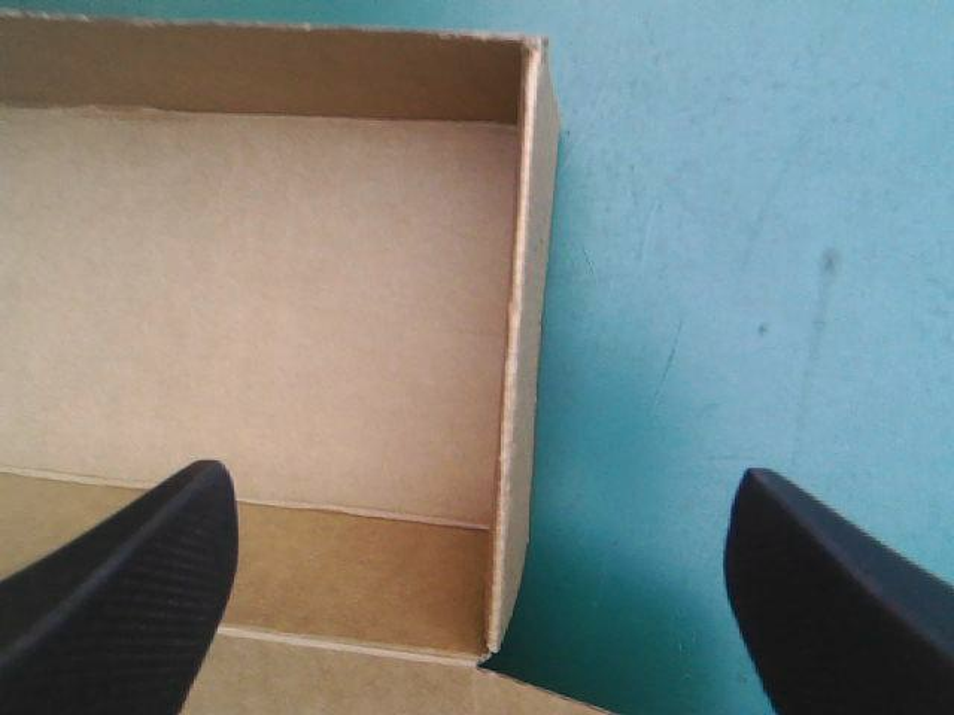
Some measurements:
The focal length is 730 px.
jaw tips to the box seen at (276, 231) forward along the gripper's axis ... 22.2cm
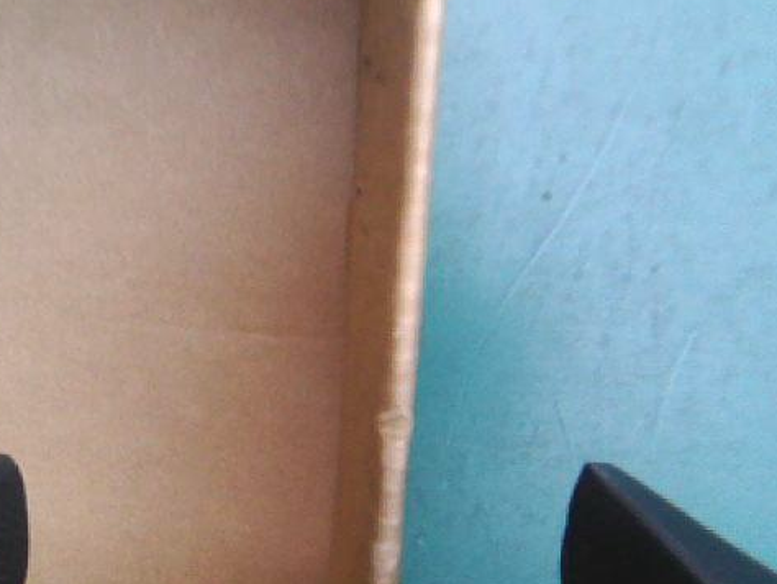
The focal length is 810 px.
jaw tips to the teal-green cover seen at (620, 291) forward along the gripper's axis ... 8.3cm
